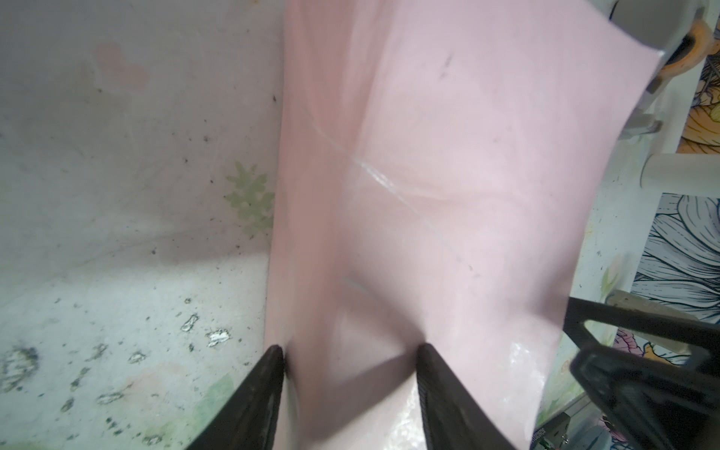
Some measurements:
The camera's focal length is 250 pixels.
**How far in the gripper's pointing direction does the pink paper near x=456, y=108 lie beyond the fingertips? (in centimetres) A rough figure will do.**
1

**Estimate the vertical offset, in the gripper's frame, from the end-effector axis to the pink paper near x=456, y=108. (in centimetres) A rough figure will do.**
8 up

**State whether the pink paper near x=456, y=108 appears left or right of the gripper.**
right

